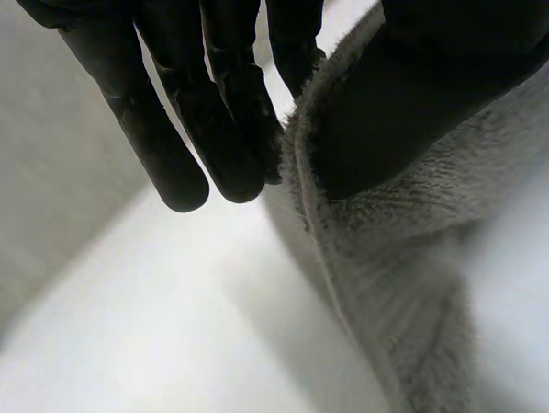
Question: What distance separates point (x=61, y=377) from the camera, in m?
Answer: Roughly 0.386 m.

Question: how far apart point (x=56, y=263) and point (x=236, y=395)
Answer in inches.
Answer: About 19.9 in.

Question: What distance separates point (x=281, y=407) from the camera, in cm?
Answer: I'd estimate 21.8 cm.

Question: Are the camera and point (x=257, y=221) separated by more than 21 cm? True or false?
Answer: True.

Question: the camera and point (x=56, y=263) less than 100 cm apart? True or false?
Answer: True.

